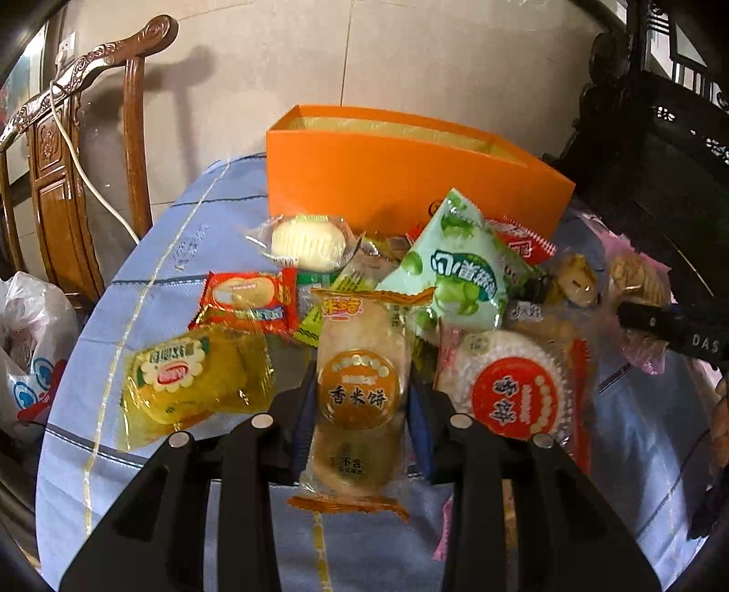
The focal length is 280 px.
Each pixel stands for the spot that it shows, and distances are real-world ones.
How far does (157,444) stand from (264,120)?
1.646ft

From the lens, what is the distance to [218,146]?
42.6 cm

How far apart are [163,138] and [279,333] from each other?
52.5 centimetres

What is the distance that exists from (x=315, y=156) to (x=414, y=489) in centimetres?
24.6

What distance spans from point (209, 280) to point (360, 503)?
0.605 ft

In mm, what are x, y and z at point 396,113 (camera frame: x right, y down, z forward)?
(53, -284, 358)

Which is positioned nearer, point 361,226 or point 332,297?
point 332,297

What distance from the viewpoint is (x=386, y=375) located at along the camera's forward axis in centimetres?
9.9

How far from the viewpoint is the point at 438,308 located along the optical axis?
0.528ft

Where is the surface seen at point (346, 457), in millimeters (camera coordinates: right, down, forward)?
(-5, 57, 91)

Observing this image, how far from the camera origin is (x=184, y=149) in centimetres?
41.4

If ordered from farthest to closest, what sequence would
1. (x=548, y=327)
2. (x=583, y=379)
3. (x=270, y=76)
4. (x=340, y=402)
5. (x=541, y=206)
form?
(x=270, y=76) → (x=541, y=206) → (x=548, y=327) → (x=583, y=379) → (x=340, y=402)

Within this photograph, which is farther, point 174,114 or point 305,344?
point 174,114

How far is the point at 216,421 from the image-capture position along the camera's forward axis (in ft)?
0.47

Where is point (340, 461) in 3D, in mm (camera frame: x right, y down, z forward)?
(-8, 59, 90)

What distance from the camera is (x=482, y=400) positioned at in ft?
0.41

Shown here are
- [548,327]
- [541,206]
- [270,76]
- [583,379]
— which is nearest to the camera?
[583,379]

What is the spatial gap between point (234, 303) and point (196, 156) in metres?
0.45

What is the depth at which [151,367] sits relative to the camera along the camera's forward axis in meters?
0.12

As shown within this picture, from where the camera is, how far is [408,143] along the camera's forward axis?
8.07 inches

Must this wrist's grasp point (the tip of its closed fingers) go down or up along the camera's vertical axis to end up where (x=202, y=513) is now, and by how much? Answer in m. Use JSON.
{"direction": "down", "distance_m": 0.023}

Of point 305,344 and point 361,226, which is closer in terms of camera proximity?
point 305,344

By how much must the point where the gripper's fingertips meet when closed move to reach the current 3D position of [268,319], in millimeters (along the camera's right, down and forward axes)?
(-61, -22, 47)

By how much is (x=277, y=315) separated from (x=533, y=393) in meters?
0.16

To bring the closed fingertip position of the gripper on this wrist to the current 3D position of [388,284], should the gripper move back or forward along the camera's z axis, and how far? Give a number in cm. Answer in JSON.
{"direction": "forward", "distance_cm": 4.6}

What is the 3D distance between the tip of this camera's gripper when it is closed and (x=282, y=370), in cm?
6.0

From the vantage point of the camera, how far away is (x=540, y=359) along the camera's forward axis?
0.13 meters
